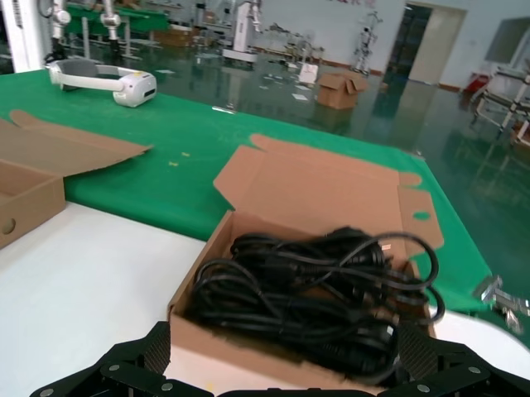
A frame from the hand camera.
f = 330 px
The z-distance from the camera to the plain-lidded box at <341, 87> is 3.8 m.
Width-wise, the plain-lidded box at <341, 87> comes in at 0.6 m.
